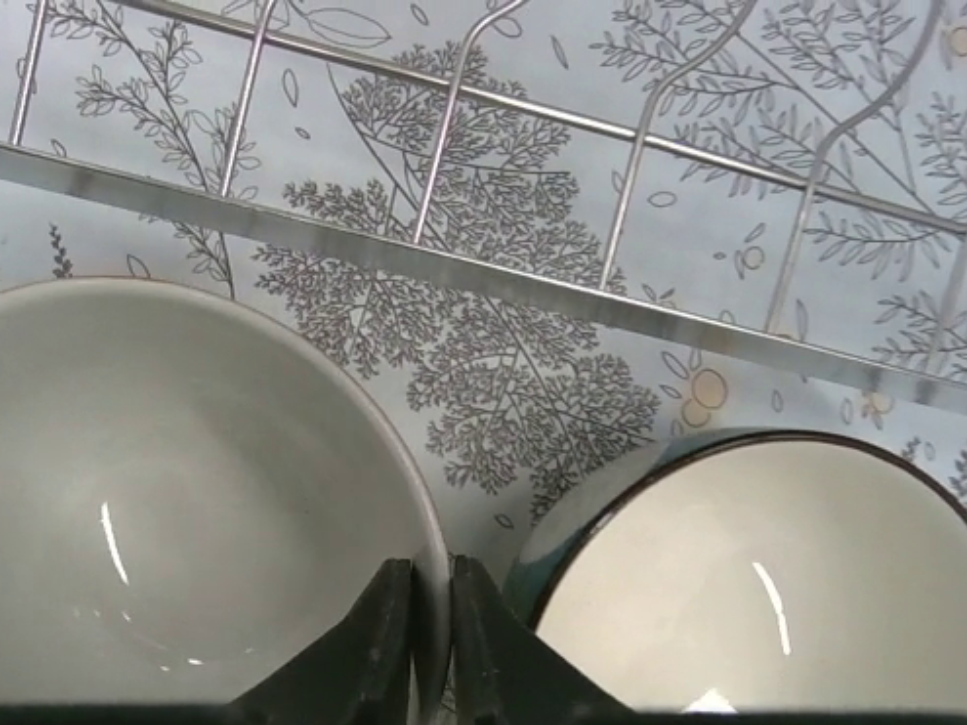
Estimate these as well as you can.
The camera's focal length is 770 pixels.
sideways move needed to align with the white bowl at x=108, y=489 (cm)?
7.3 cm to the left
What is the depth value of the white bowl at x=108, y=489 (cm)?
17.1 cm
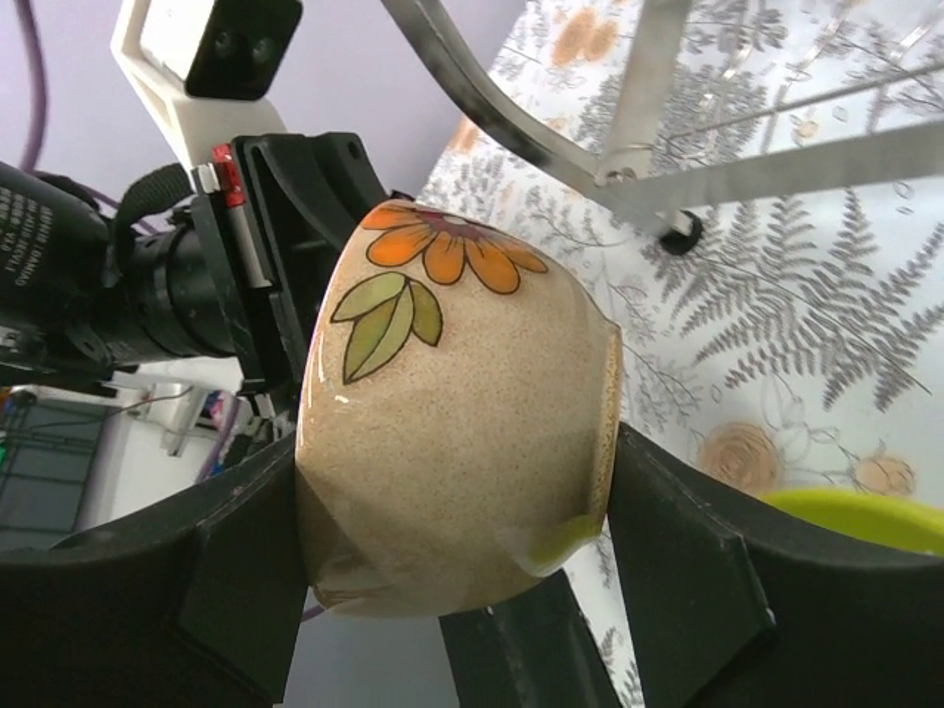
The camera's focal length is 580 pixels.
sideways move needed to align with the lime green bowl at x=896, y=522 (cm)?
10.7 cm to the right
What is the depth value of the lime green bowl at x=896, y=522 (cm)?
14.3 cm
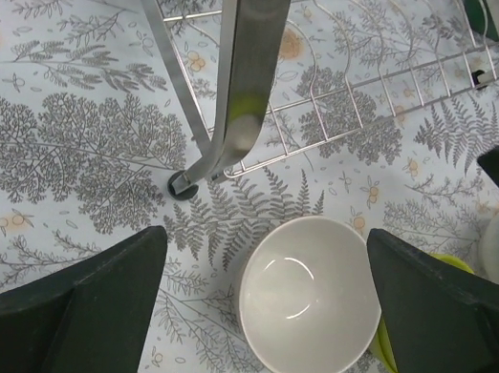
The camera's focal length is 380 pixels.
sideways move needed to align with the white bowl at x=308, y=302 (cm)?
3.5 cm to the right
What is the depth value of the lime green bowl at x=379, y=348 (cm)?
30.3 cm
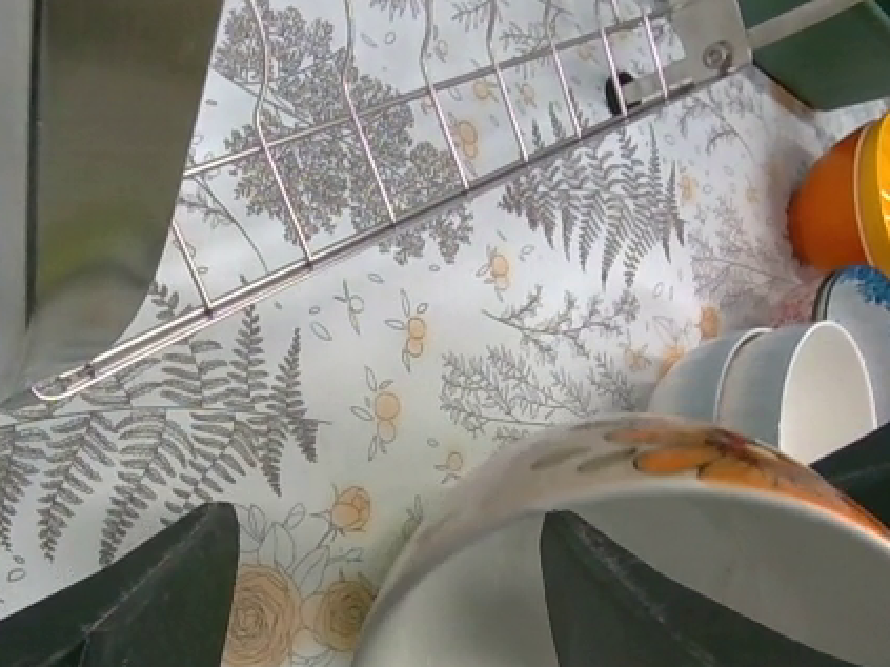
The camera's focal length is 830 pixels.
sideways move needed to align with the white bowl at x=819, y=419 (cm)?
21.8 cm to the right
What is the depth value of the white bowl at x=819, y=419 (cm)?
42.0 cm
